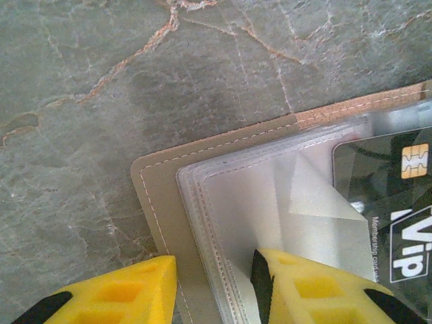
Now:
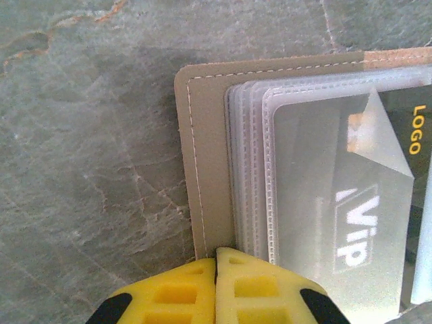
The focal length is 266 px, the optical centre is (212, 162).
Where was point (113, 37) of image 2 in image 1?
[91, 114]
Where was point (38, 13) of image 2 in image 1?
[30, 99]
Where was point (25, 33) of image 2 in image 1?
[20, 114]
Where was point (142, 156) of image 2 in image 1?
[118, 211]
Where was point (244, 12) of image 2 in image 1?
[206, 89]
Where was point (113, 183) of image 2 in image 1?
[93, 232]
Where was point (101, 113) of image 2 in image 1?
[82, 176]
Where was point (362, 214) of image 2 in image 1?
moved
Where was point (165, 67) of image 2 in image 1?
[137, 137]
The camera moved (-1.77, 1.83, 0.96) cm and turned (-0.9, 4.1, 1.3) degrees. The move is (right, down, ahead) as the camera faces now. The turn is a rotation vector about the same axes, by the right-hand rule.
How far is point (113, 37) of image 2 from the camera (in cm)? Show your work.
Match in image 1: (91, 114)
Lens distortion: small
Without the rotation = (91, 114) rotated by (0.9, -4.1, -1.3) degrees = (66, 111)
Shift in y = 111 - 37 = 74 px
Pixels from centre = 111 - 162 = -51 px
Depth = (focal length * move down - pixels from centre * move ahead) / shift = (266 * 1.83 - (-51) * 0.96) / 74 = (486.78 - (-48.96)) / 74 = 535.74 / 74 = 7.2 cm
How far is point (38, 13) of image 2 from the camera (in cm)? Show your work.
Match in image 1: (30, 99)
Lens distortion: small
Without the rotation = (30, 99) rotated by (0.9, -4.1, -1.3) degrees = (-2, 96)
Shift in y = 96 - 13 = 83 px
Pixels from centre = 96 - 162 = -66 px
Depth = (focal length * move down - pixels from centre * move ahead) / shift = (266 * 1.83 - (-66) * 0.96) / 83 = (486.78 - (-63.36)) / 83 = 550.14 / 83 = 6.6 cm
